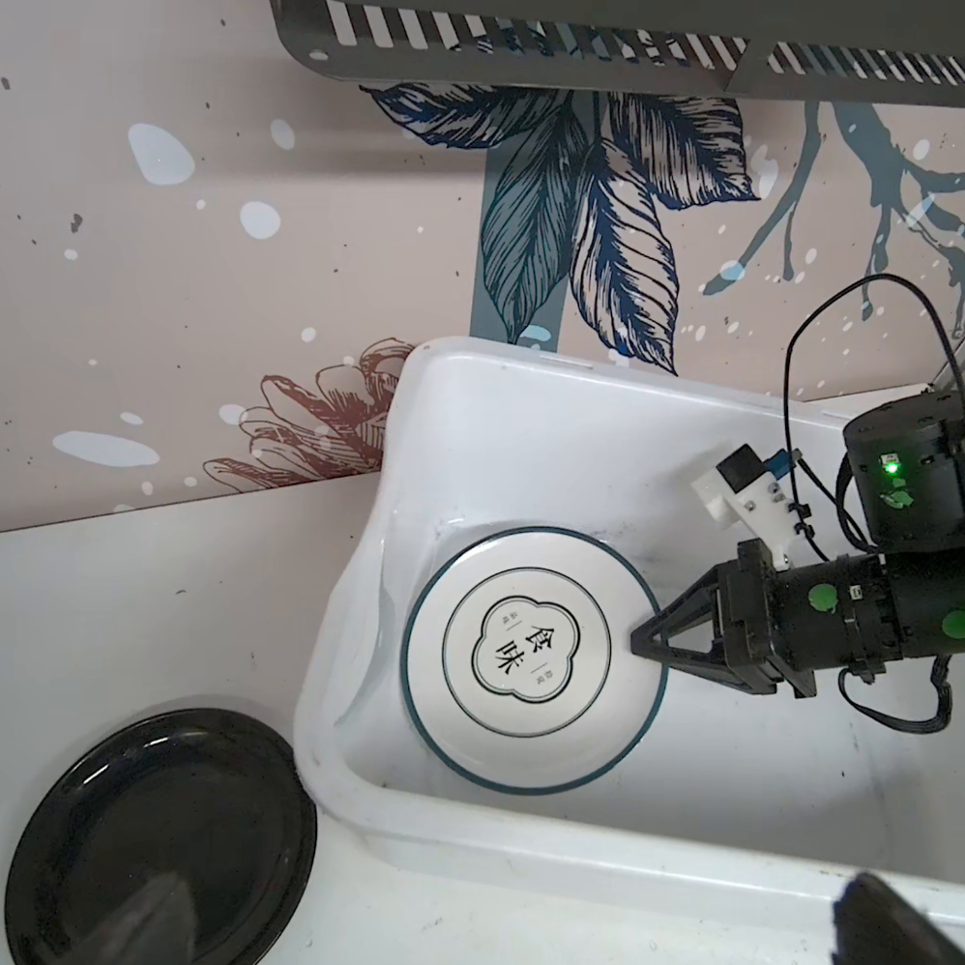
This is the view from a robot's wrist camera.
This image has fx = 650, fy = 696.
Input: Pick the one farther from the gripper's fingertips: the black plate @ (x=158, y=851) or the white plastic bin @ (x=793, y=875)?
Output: The black plate
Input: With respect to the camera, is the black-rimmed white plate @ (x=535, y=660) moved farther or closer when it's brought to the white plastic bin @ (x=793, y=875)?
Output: Closer
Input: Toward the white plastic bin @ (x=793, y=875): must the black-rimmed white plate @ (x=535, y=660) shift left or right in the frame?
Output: Right
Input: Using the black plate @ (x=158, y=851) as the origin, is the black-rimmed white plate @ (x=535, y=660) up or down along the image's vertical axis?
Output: Up
